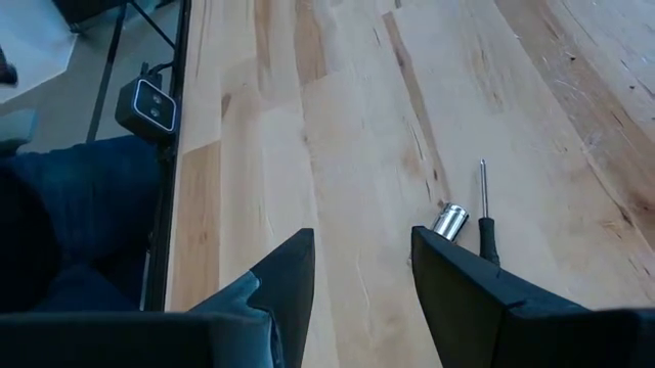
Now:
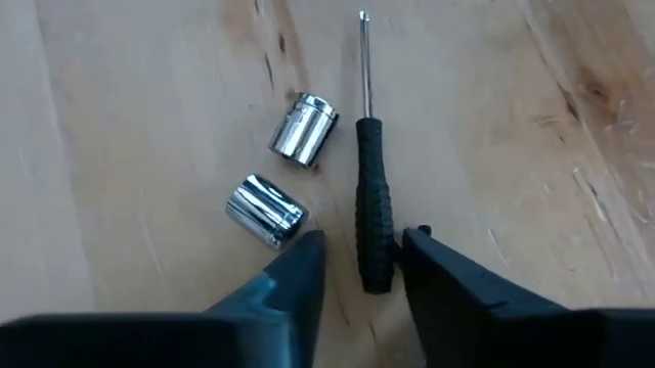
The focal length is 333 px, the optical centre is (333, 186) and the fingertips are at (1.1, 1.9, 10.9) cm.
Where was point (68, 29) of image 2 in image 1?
[324, 165]
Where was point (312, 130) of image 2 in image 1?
[453, 223]
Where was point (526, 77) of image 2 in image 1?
[591, 197]
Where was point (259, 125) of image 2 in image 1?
[423, 219]
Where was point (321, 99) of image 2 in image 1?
[459, 207]
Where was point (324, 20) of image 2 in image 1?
[460, 164]
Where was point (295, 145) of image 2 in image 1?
[444, 230]
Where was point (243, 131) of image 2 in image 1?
[414, 221]
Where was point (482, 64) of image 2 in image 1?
[559, 188]
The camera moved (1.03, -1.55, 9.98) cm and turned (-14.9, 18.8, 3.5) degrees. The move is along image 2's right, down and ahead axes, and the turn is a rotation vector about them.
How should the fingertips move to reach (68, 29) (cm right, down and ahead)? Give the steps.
In image 1: (324, 165)
Lens distortion: small
Without the rotation = (324, 165) rotated by (14.9, -18.8, -3.5) degrees = (201, 73)
Shift in x = 201 − 68 = 133 px
Pixels from centre = 201 − 333 = -132 px
Depth = (focal length × move right − pixels from centre × move ahead) ÷ shift = (333 × 1.03 − (-132) × 9.98) ÷ 133 = (342.99 − (-1317.36)) ÷ 133 = 1660.35 ÷ 133 = 12.5 cm
Right of the camera ≈ -10.1 cm
Down from the camera ≈ -6.0 cm
From the fingertips = (right, down, depth) − fingertips = (-10.1, -6.0, 12.5) − (1.1, 1.9, 10.9) = (-11.2, -7.9, 1.6) cm
Between the fingers? no
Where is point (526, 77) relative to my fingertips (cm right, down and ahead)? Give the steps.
In image 1: (591, 197)
Lens distortion: small
Without the rotation = (591, 197) rotated by (14.9, -18.8, -3.5) degrees = (449, 103)
Shift in x = 449 − 526 = -77 px
Pixels from centre = 449 − 333 = 116 px
Depth = (focal length × move right − pixels from centre × move ahead) ÷ shift = (333 × 1.03 − 116 × 9.98) ÷ (-77) = (342.99 − 1157.68) ÷ (-77) = -814.69 ÷ (-77) = 10.6 cm
Right of the camera = (x − centre x) × depth ÷ focal length = (526 − 333) × 10.6 ÷ 333 = 6.1 cm
Down from the camera = (y − centre y) × depth ÷ focal length = (77 − 186) × 10.6 ÷ 333 = -3.5 cm
From the fingertips = (right, down, depth) − fingertips = (6.1, -3.5, 10.6) − (1.1, 1.9, 10.9) = (5.0, -5.4, -0.3) cm
Between the fingers? no
